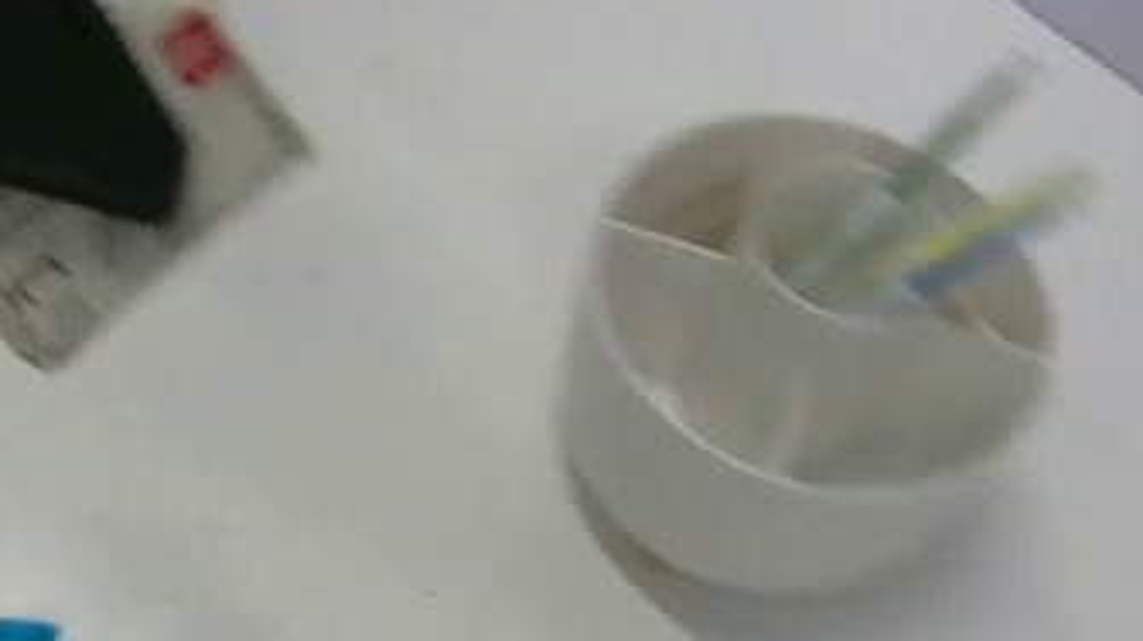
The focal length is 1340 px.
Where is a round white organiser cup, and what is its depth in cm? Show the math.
Position in the image: (783, 444)
Opposite edges: (612, 204), (957, 513)
Span in the image = √((957 − 612)² + (513 − 204)²) = 463 px
True span ≈ 14.6 cm
Depth = focal length × true span ÷ span in the image = 1340 × 14.6 ÷ 463 = 42.3 cm
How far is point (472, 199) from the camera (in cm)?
54.3
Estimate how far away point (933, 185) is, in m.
0.40
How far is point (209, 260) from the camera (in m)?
0.52
